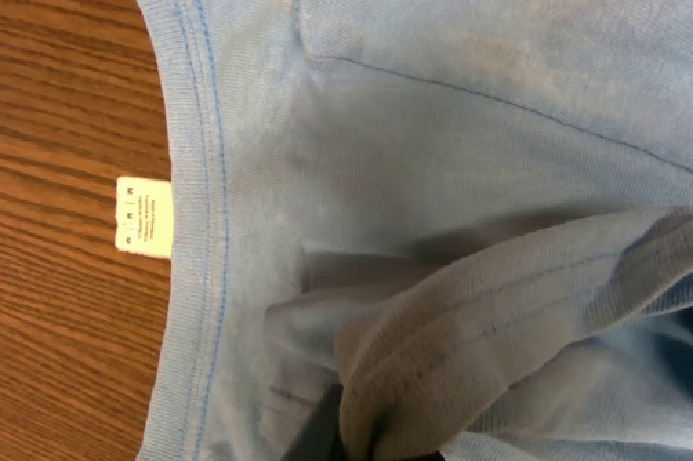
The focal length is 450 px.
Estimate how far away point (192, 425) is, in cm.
15.8
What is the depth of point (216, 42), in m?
0.137
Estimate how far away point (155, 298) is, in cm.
15.8
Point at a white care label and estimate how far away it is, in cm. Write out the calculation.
Position in the image: (142, 236)
Edges: (143, 254), (146, 179)
Size in the image = √((146 - 143)² + (254 - 179)²) = 75 px
Real size ≈ 2.6 cm
Depth = focal length · real size / size in the image = 450 · 2.6 / 75 = 15.6 cm
